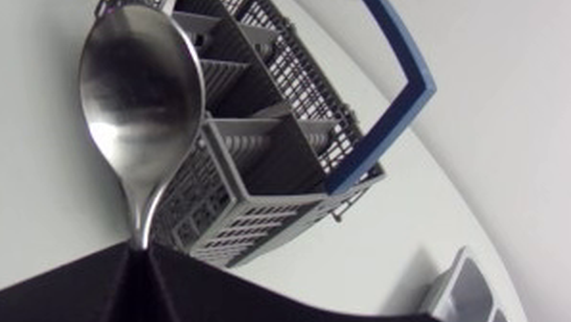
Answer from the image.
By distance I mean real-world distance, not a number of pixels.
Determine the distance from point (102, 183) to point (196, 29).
approximately 13.8 centimetres

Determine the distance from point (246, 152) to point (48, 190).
approximately 14.1 centimetres

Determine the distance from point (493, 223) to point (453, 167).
approximately 13.2 centimetres

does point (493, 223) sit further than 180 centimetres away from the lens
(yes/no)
no

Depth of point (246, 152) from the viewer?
approximately 29.1 centimetres

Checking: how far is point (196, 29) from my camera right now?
approximately 31.8 centimetres

